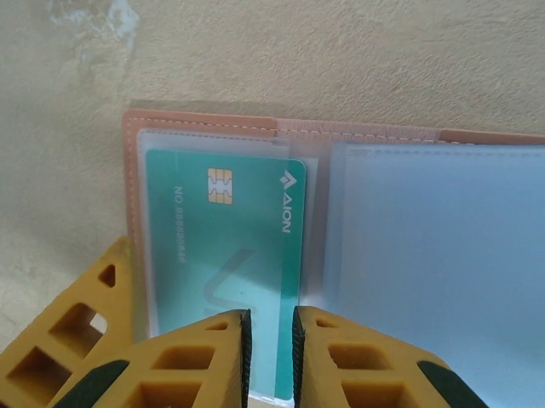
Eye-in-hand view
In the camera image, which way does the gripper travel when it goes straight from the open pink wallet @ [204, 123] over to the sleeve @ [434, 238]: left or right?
right
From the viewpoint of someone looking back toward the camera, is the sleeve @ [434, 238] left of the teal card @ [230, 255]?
yes
